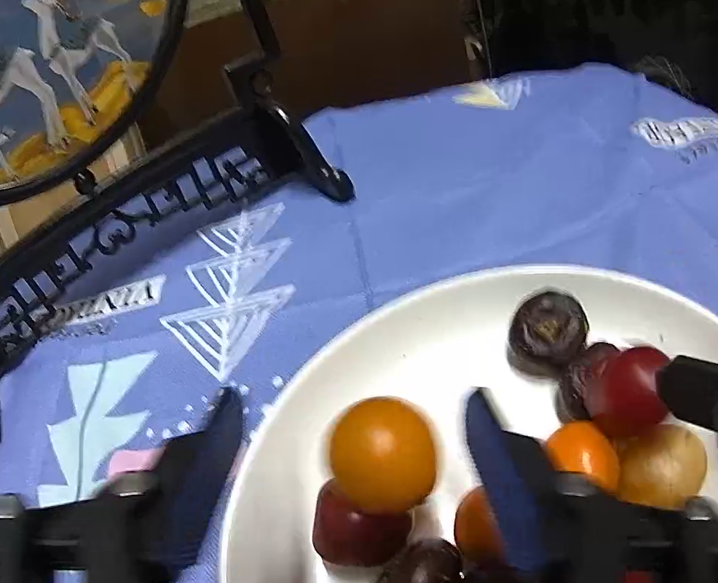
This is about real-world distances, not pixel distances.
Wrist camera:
distance between the point at (135,49) and the point at (298,465)	318 mm
nearer of the point at (52,332) and the point at (135,49)	the point at (135,49)
closer to viewer the point at (216,273) vs the point at (298,465)	the point at (298,465)
